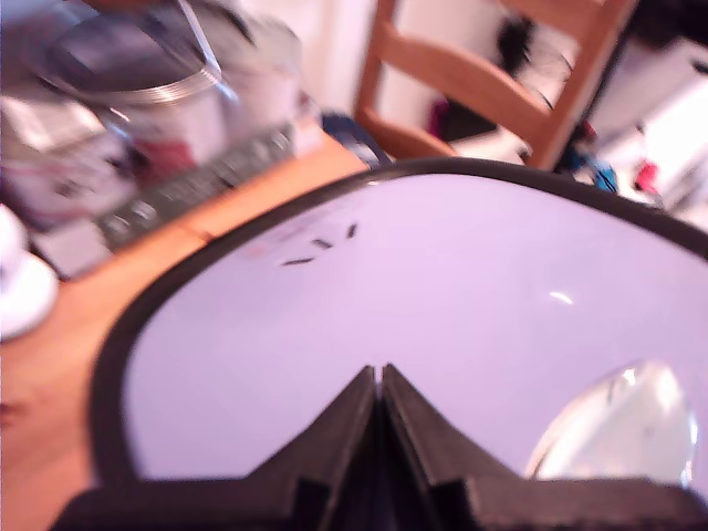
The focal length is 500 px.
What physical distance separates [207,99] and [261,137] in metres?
0.09

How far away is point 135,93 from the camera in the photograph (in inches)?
17.94

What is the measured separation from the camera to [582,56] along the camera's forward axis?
60.8 centimetres

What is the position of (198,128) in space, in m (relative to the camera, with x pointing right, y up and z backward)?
(-0.157, 0.133, -0.495)

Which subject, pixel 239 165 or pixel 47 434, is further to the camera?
pixel 239 165

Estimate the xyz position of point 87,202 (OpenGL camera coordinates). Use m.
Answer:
(-0.243, 0.055, -0.453)

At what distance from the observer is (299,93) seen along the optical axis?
56.7cm

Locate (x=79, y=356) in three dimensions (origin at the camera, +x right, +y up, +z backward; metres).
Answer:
(-0.242, -0.081, -0.438)

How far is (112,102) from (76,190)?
8.4 cm

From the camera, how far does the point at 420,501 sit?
3.18 inches

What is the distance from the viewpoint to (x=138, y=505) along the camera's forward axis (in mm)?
55

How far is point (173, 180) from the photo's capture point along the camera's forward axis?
0.51m

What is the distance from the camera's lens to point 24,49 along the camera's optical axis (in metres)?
0.49

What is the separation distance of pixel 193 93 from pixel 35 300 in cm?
23.3

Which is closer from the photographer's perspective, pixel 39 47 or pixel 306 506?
pixel 306 506

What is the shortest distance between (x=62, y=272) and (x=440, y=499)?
0.50 m

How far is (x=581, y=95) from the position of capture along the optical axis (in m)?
0.62

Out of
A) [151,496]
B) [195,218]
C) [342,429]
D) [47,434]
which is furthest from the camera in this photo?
[195,218]

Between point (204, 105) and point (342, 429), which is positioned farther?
point (204, 105)

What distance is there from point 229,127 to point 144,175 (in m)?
0.10

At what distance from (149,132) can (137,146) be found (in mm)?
18

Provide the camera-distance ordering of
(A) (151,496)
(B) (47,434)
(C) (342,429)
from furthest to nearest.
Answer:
(B) (47,434), (C) (342,429), (A) (151,496)

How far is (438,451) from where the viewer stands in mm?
86
